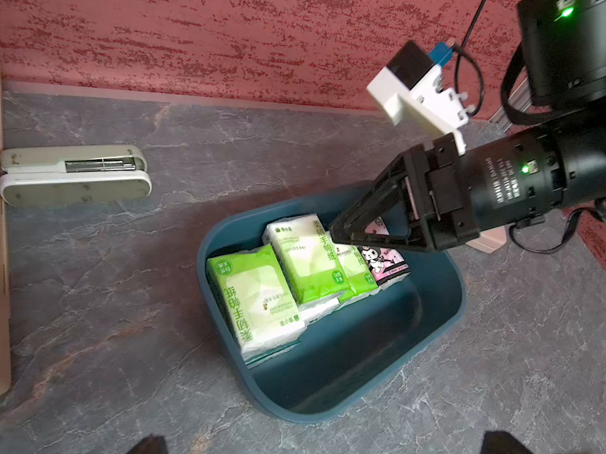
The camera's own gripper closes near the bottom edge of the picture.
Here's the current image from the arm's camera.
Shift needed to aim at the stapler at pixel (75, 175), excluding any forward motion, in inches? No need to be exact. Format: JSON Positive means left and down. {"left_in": 8, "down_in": -1}
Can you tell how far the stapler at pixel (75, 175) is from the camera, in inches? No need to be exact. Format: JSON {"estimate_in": 11}
